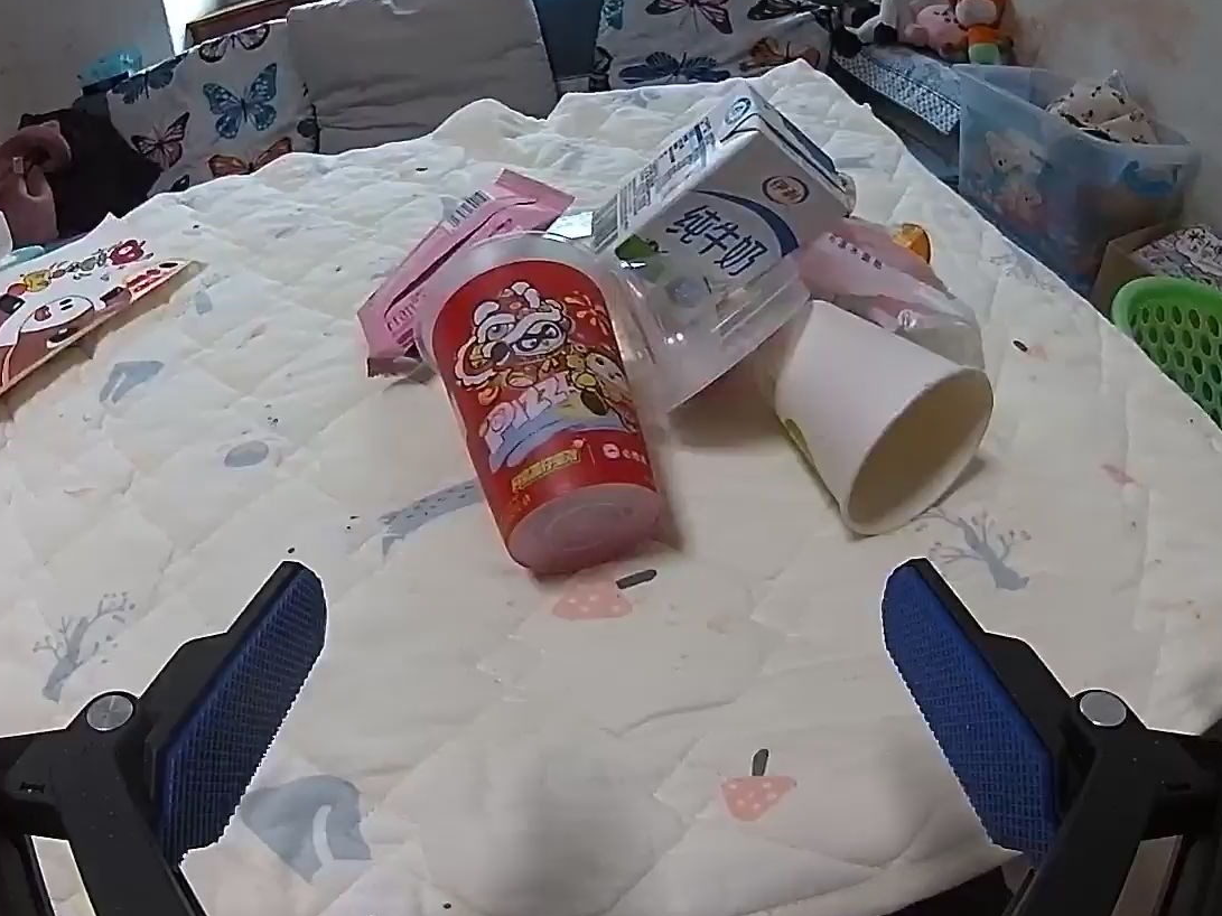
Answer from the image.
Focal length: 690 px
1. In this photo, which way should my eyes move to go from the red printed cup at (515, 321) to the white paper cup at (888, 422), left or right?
right
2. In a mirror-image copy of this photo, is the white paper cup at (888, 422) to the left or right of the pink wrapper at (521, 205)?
left
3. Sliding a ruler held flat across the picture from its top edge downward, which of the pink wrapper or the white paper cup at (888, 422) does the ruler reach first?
the pink wrapper
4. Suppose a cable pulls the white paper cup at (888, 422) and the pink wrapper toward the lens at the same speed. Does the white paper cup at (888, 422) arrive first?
yes
